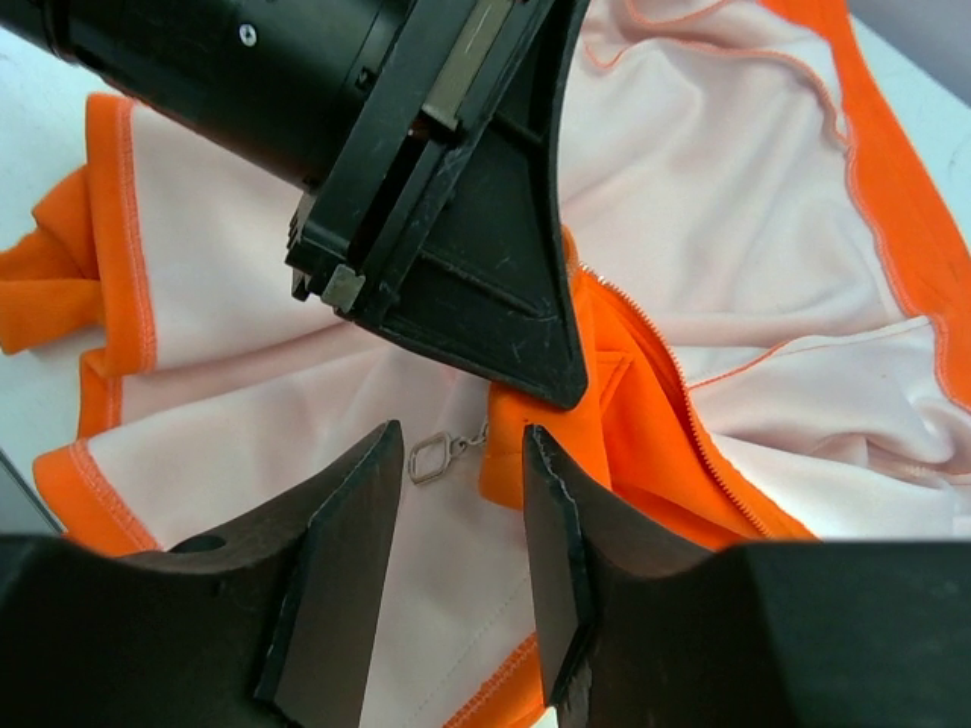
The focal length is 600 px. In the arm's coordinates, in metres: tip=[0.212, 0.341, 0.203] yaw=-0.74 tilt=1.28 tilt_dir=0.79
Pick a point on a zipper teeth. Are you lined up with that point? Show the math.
Zipper teeth: at (747, 511)
Where the gripper would land if lowered vertically: (429, 531)
Offset right in the image ≈ 0.146 m
Offset up in the image ≈ 0.005 m
Image right, in the arm's axes = (cos(yaw), sin(yaw)) = (cos(-0.74), sin(-0.74)) = (0.738, -0.674)
Image up, in the arm's axes = (-sin(yaw), cos(yaw)) = (0.674, 0.738)
Move = offset right × image right + offset up × image up = 0.146 × (0.738, -0.674) + 0.005 × (0.674, 0.738) = (0.111, -0.095) m
Goal = tip + move = (0.212, 0.341) + (0.111, -0.095) = (0.323, 0.246) m
Length of the move = √(0.111² + (-0.095)²) = 0.146 m
Lined up (within 0.02 m)? 0.146 ≥ 0.02, so no
